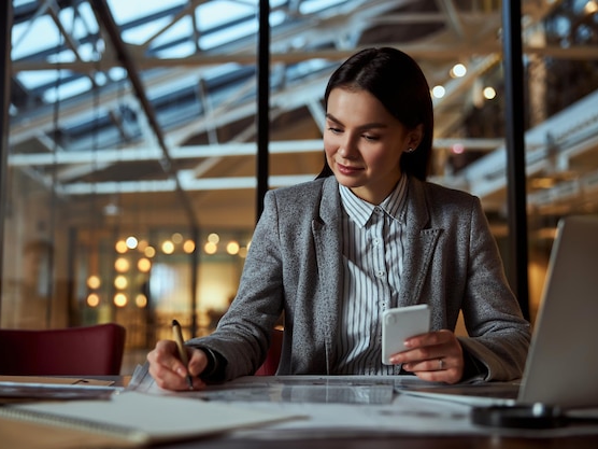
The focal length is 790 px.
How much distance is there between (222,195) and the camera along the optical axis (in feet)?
18.3

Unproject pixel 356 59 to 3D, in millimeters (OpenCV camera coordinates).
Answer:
(155, -444, 2121)

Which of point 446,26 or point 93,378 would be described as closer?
point 93,378

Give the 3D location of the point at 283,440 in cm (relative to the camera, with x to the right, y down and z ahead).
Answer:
(-2, 27, 99)

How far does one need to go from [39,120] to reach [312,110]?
6.27 feet

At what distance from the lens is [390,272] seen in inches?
84.8

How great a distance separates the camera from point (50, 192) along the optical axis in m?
4.52

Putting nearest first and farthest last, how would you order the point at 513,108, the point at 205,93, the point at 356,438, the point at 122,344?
the point at 356,438 → the point at 122,344 → the point at 513,108 → the point at 205,93

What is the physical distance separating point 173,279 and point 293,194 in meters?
3.28

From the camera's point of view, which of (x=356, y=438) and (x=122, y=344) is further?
(x=122, y=344)

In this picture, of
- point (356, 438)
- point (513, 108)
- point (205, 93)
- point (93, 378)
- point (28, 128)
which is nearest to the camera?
point (356, 438)

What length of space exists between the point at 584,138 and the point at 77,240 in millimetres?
5681

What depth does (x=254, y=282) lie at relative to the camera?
2.12 meters

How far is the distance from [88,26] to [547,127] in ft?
15.7

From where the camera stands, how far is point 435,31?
6.61 m

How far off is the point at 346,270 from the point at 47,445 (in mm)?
1330

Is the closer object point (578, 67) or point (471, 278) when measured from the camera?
point (471, 278)

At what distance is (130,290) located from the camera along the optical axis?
5.23 meters

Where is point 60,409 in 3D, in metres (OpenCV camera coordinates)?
(-0.33, 0.26, 1.10)

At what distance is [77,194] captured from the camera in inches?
190

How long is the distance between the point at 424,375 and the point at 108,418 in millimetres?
823

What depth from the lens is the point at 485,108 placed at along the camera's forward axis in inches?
268

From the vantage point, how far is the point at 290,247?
7.08ft
